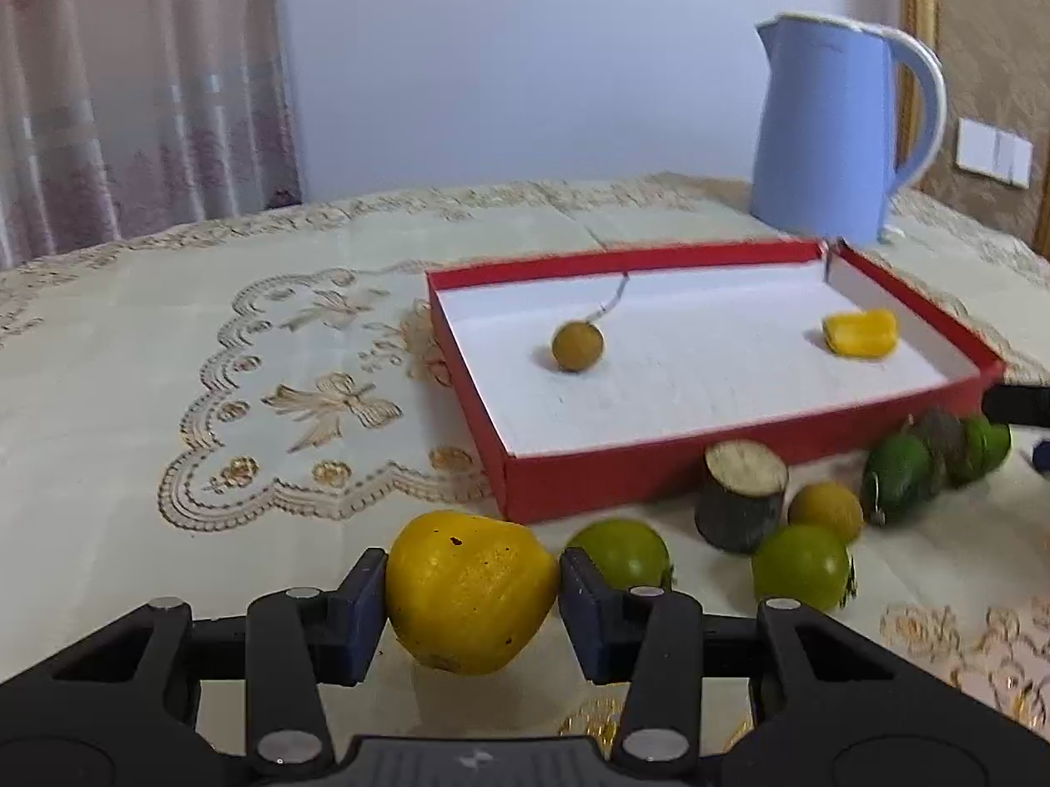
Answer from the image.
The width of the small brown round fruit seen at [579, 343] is 0.03 meters.
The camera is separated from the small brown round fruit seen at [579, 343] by 0.32 meters.
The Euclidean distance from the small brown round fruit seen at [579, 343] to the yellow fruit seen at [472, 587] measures 0.21 meters.
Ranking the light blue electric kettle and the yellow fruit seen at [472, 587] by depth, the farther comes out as the light blue electric kettle.
